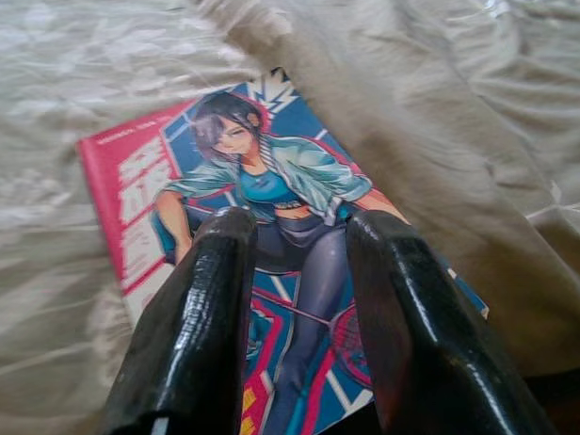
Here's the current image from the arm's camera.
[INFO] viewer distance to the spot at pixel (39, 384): 17.4 cm.
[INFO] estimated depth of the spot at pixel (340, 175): 22.1 cm.
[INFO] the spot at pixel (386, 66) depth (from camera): 28.8 cm.
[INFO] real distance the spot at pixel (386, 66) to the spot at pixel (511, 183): 12.7 cm.
